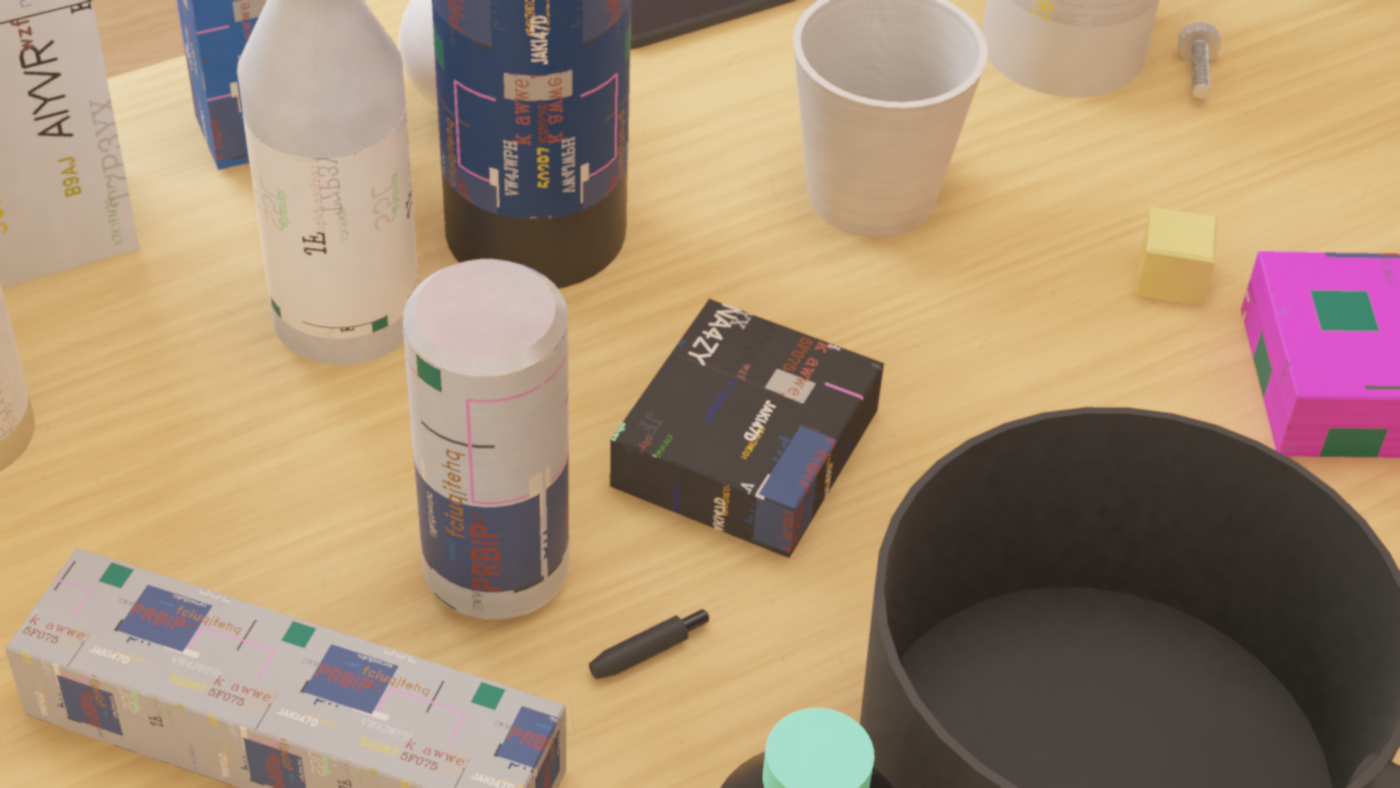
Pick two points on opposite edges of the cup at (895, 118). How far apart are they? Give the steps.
Real size ≈ 6.6 cm
Opposite edges: (801, 118), (965, 118)
Size in pixels = 965 − 801 = 164 px
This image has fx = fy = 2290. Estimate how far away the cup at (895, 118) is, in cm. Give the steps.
Depth = focal length × real size / size in pixels = 2290 × 6.6 / 164 = 92.2 cm
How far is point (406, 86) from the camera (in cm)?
101.8
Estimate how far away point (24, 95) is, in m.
0.86
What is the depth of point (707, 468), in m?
0.83
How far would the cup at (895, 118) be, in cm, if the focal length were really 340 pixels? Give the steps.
Depth = focal length × real size / size in pixels = 340 × 6.6 / 164 = 13.7 cm
